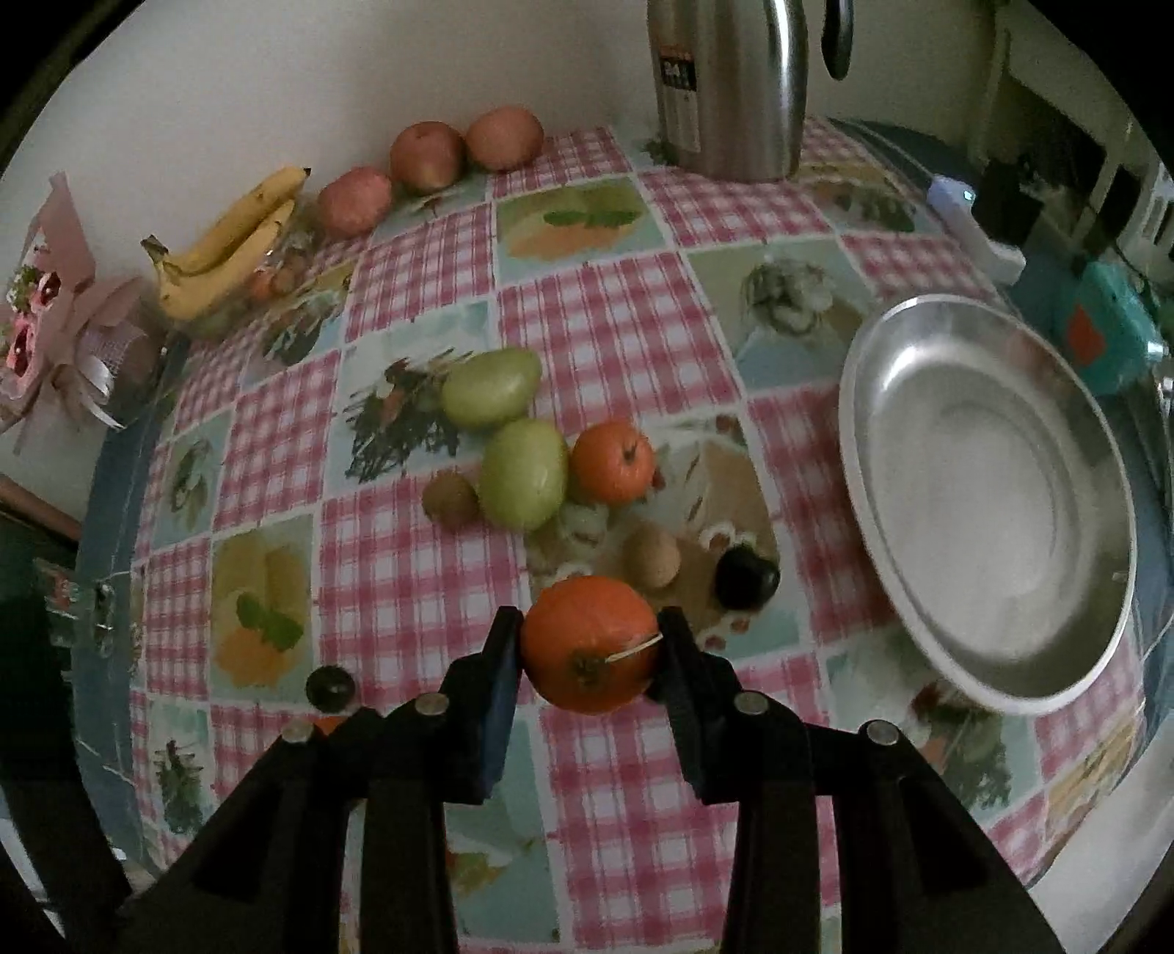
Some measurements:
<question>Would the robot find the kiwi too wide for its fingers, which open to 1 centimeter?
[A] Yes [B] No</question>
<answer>[A] Yes</answer>
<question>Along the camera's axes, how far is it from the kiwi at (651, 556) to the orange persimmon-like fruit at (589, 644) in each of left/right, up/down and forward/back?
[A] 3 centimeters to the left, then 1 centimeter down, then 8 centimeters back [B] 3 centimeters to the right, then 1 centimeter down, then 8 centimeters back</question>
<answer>[A] 3 centimeters to the left, then 1 centimeter down, then 8 centimeters back</answer>
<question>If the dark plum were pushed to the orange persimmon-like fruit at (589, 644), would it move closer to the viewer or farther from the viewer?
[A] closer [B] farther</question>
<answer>[A] closer</answer>
